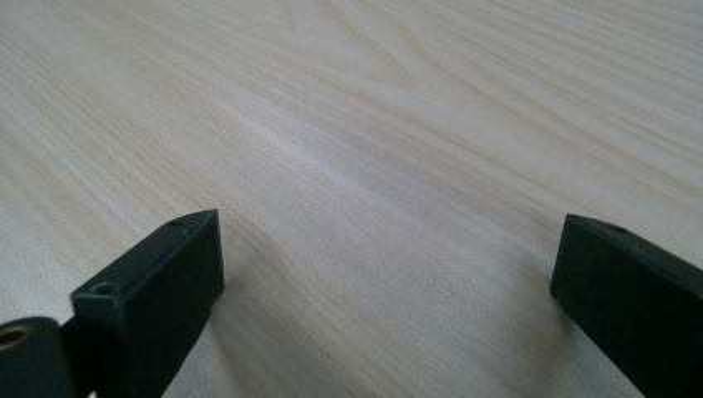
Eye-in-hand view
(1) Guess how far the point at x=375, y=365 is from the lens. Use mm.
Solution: 91 millimeters.
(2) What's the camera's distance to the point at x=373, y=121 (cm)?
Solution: 12.7 centimeters.
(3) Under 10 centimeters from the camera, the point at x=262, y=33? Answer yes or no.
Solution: No.
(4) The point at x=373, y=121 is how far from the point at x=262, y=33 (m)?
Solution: 0.064 meters.
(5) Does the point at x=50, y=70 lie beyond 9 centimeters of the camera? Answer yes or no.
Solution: Yes.
